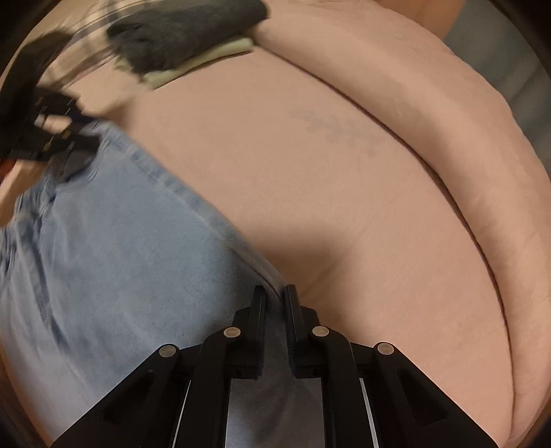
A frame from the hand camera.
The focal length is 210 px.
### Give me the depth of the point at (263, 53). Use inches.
10.9 inches

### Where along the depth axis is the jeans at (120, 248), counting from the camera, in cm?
14.2 centimetres

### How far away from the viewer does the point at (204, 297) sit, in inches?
5.6 inches

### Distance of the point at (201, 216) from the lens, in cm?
15.9 centimetres

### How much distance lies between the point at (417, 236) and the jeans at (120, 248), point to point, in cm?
27.8 centimetres

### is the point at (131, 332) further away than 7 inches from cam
No

